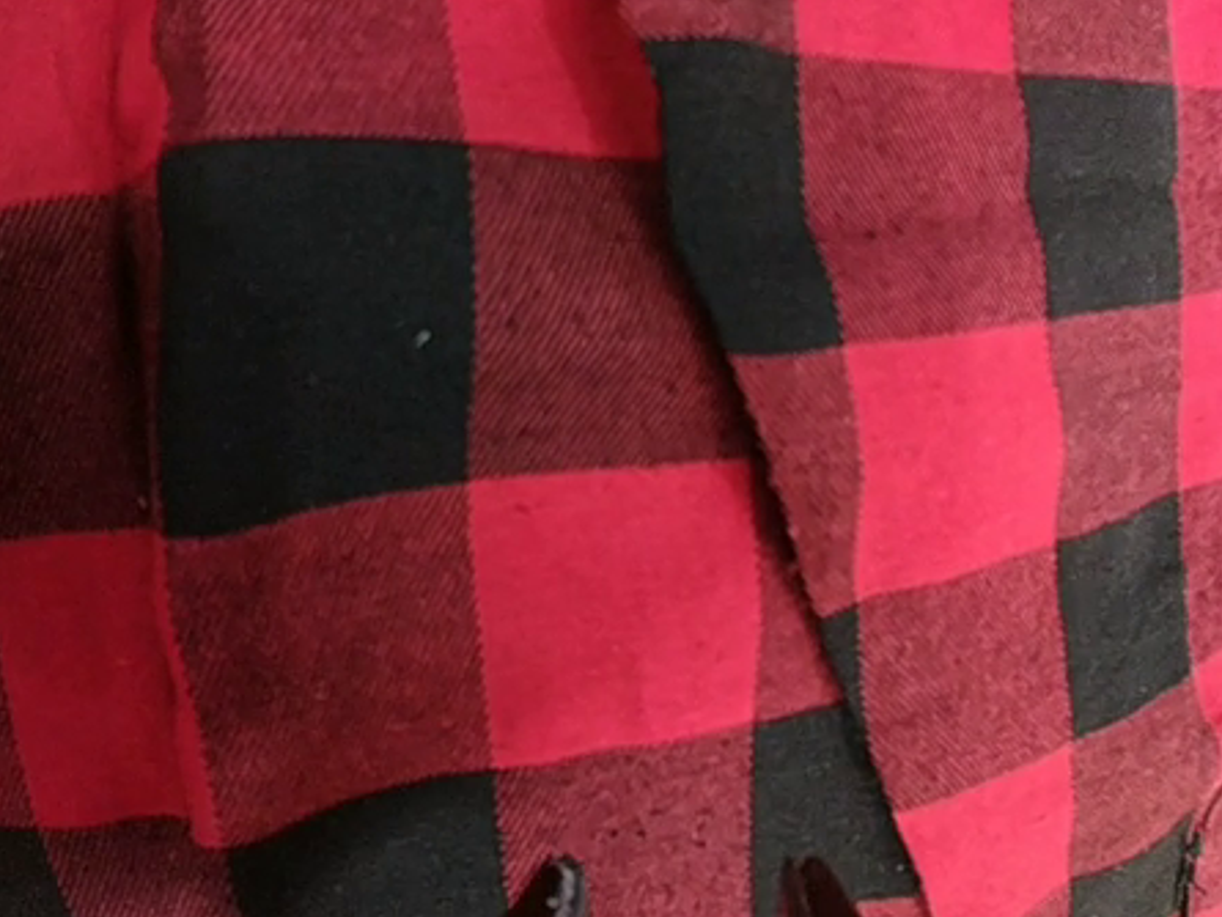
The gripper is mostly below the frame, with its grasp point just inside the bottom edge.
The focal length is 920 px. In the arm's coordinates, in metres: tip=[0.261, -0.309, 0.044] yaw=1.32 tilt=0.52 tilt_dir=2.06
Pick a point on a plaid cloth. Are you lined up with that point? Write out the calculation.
Plaid cloth: at (630, 303)
Spot straight below the gripper: (595, 781)
Error right in the image ≈ 0.004 m
Error up in the image ≈ 0.065 m
Image right, in the arm's axes = (cos(yaw), sin(yaw)) = (cos(1.32), sin(1.32)) = (0.248, 0.969)
Image up, in the arm's axes = (-sin(yaw), cos(yaw)) = (-0.969, 0.248)
Move = error right × image right + error up × image up = 0.004 × (0.248, 0.969) + 0.065 × (-0.969, 0.248) = (-0.062, 0.020) m
Goal = tip + move = (0.261, -0.309) + (-0.062, 0.020) = (0.199, -0.289) m
Length of the move = √((-0.062)² + 0.020²) = 0.065 m
Lined up (within 0.02 m)? 0.065 ≥ 0.02, so no
